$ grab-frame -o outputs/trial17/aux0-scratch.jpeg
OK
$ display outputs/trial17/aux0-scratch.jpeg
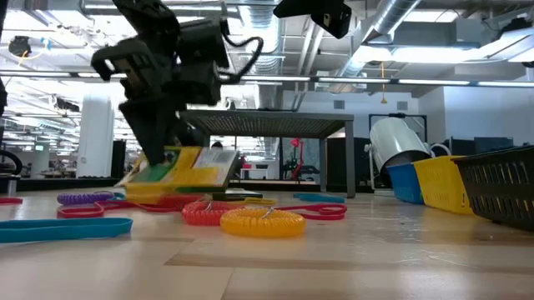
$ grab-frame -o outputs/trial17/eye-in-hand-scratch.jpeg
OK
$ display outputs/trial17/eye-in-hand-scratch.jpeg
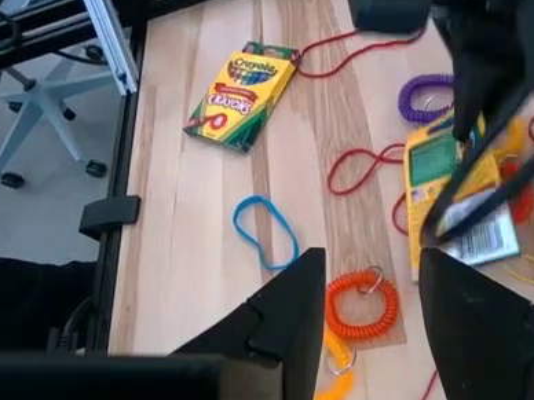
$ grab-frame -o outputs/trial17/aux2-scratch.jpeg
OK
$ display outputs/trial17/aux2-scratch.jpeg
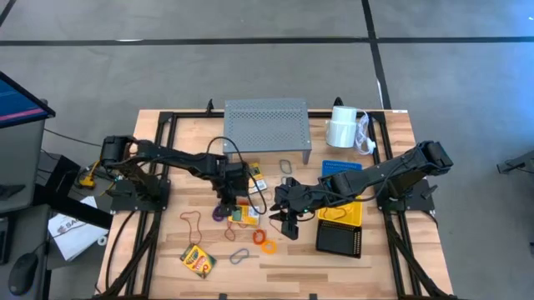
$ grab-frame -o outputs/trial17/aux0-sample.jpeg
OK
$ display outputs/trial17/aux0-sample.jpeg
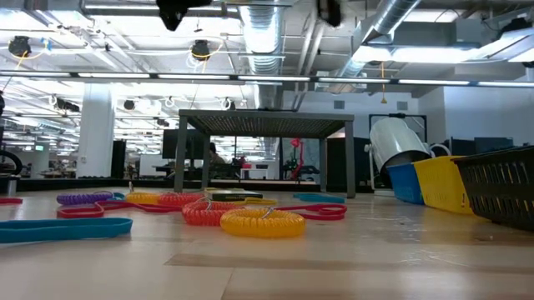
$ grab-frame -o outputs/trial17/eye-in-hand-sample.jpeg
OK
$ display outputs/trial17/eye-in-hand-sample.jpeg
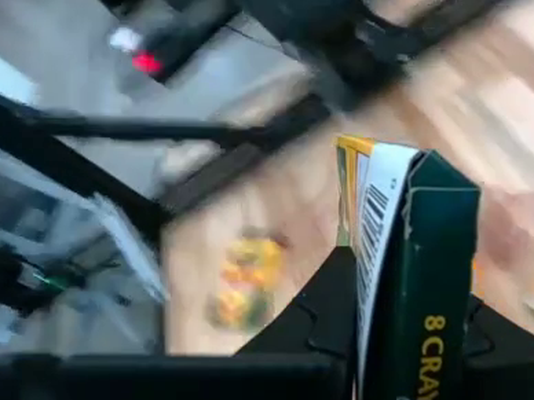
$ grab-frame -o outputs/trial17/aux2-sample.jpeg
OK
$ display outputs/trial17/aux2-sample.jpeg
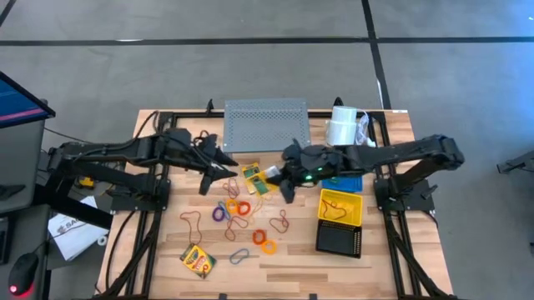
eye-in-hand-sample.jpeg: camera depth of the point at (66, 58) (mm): 3891
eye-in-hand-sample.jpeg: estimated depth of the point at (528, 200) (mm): 374
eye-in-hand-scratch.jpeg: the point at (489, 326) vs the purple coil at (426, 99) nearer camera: point at (489, 326)
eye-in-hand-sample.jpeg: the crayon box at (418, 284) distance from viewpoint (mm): 52
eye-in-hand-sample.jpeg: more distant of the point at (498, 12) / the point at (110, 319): point at (110, 319)
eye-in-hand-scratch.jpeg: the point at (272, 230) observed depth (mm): 359
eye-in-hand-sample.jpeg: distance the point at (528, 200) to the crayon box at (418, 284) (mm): 388
